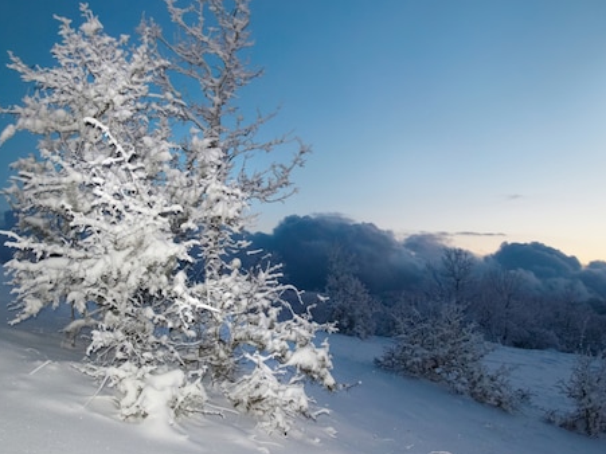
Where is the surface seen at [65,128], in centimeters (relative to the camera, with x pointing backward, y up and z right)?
(-528, 110, -265)

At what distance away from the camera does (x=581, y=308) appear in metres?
53.1

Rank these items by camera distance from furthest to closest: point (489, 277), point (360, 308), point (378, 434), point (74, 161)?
point (489, 277)
point (360, 308)
point (378, 434)
point (74, 161)

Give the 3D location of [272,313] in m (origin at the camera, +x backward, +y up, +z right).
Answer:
(-5.27, -0.97, -0.34)

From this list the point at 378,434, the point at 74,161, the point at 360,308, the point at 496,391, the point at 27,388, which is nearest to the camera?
the point at 27,388

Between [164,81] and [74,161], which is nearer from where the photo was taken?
[74,161]

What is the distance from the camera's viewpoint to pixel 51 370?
168 inches

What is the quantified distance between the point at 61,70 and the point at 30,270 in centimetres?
227

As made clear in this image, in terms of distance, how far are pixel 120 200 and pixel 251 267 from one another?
5.77ft

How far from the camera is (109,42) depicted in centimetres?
579

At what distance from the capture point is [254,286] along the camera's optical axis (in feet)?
17.1

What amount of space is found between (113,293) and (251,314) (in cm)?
154

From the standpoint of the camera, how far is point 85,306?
4.73 m

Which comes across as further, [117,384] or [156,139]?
[156,139]

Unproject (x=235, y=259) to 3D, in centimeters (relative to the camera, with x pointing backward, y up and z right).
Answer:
(-529, -37, -75)

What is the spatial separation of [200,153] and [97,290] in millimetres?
1970

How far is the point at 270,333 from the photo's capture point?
5034 millimetres

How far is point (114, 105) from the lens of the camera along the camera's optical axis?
5200 mm

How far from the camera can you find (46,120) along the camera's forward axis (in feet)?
17.3

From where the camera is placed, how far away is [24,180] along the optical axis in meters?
4.78

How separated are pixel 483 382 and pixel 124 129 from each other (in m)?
11.3

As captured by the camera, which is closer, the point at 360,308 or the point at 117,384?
the point at 117,384

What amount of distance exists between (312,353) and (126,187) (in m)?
2.58
